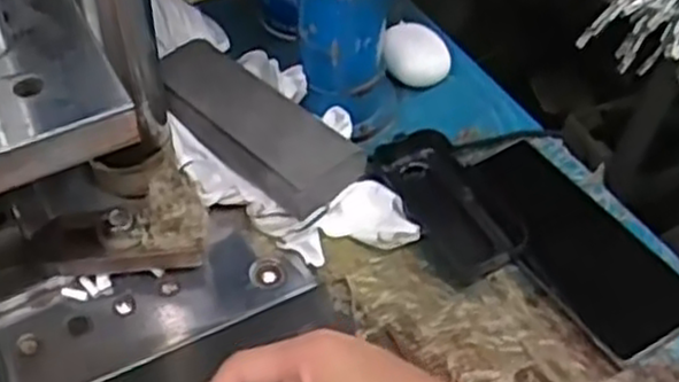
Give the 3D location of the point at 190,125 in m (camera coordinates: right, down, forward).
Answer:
(-0.098, -0.043, 0.529)

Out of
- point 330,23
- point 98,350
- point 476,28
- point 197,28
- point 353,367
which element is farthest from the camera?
point 476,28

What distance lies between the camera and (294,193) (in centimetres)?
48.5

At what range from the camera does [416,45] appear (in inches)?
23.91

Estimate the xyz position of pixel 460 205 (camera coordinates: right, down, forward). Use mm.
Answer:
(77, 10, 536)

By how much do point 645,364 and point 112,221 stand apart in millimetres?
318

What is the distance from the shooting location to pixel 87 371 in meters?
0.461

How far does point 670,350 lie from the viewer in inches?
19.33

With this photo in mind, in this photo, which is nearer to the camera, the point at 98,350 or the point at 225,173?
the point at 98,350

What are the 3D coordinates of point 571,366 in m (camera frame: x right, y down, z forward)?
(0.130, 0.100, 0.476)

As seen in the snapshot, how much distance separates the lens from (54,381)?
45.8 cm

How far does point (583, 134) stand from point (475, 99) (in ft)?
3.552

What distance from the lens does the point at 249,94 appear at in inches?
21.08

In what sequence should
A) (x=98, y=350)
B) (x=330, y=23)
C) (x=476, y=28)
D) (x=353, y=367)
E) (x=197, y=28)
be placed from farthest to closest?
(x=476, y=28) > (x=197, y=28) > (x=330, y=23) > (x=98, y=350) > (x=353, y=367)

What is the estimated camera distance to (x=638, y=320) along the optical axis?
0.493 metres

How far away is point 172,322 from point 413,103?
9.67 inches

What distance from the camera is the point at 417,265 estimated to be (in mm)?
513

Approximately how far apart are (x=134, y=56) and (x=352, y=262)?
0.183 m

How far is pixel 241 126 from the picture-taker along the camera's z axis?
1.671ft

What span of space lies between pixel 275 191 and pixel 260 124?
0.046 m

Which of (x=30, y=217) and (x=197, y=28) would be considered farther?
(x=197, y=28)

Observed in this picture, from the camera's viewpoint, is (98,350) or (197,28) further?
(197,28)

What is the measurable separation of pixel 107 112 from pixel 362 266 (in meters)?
0.234
